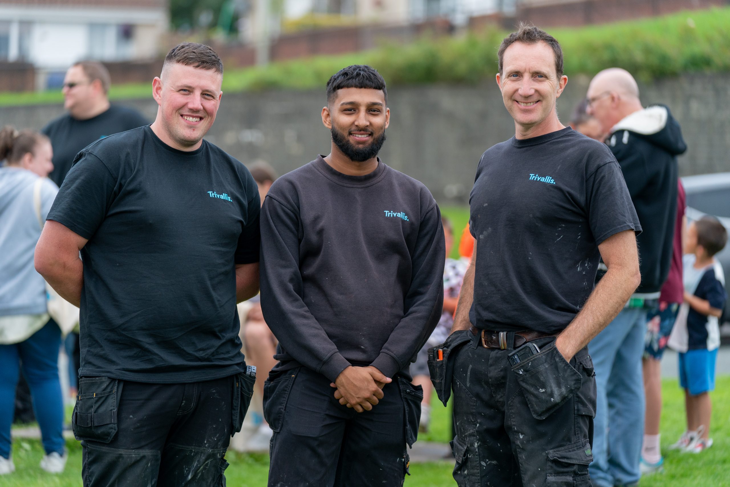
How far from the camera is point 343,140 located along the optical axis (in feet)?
11.8

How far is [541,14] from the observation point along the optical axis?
1952cm

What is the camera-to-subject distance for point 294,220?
140 inches

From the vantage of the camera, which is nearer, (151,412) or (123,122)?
(151,412)

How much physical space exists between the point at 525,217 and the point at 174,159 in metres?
1.51

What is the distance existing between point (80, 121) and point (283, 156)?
1500 centimetres

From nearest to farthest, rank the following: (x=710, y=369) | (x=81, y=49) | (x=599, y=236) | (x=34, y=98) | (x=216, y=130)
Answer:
(x=599, y=236)
(x=710, y=369)
(x=216, y=130)
(x=34, y=98)
(x=81, y=49)

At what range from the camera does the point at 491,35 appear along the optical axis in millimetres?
17906

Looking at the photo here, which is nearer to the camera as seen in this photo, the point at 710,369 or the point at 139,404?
the point at 139,404

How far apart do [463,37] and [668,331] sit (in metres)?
15.0

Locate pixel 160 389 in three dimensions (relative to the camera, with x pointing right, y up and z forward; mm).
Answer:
(-844, -600, 3291)

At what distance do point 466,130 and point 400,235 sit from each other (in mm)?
15282

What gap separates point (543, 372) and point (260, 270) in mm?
1312

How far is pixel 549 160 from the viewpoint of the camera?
11.0 ft

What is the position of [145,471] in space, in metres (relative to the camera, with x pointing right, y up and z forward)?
(-0.89, -0.93, 3.25)

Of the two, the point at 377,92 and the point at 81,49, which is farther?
the point at 81,49

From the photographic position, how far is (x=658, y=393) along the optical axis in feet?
17.9

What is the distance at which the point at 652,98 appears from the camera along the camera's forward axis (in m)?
15.6

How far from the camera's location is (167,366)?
3.30 meters

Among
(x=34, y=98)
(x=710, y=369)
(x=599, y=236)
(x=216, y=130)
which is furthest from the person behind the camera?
(x=34, y=98)

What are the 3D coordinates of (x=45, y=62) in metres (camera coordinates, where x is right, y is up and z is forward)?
(-15.74, 8.89, 39.28)

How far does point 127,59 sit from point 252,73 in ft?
34.4

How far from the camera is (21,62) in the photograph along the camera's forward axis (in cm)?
3119
